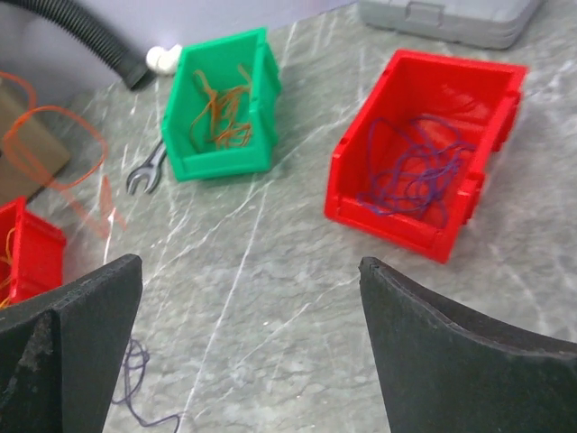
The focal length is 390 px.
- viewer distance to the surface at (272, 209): 446 millimeters.
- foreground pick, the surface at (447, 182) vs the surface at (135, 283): The surface at (135, 283).
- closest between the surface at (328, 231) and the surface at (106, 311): The surface at (106, 311).
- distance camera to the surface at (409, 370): 99 millimeters.
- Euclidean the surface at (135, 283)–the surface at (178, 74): 411 millimeters.
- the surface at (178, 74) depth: 486 millimeters.
